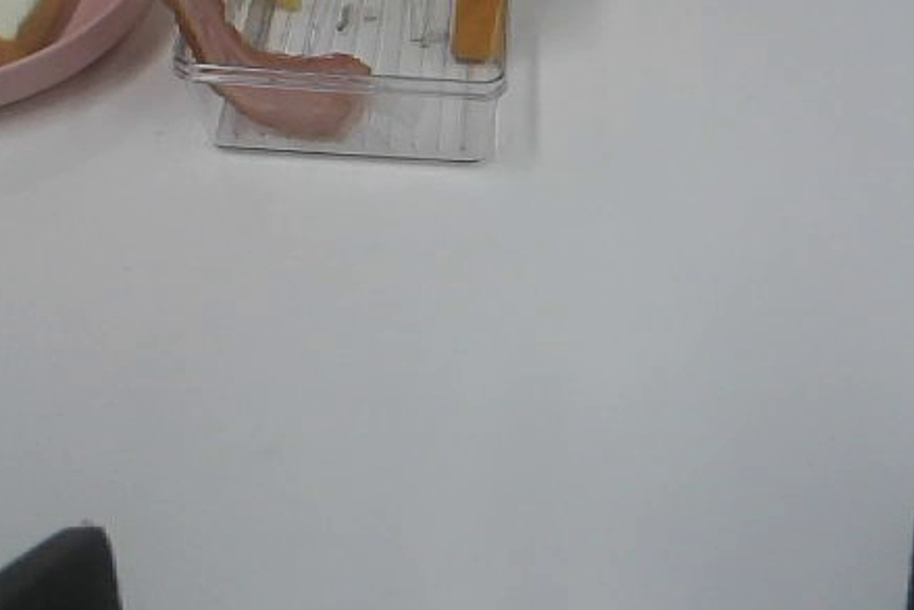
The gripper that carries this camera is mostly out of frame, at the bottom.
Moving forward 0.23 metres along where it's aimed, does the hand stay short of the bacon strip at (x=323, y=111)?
Yes

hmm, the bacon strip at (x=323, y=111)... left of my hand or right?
Left

